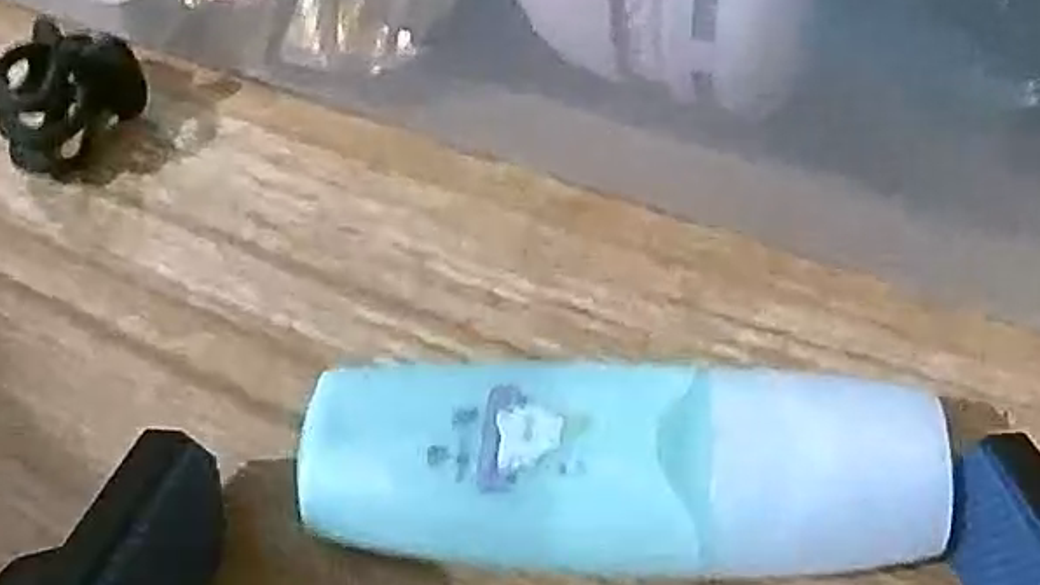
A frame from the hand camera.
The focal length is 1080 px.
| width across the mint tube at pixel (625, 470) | 23mm |
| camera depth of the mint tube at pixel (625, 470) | 107mm |
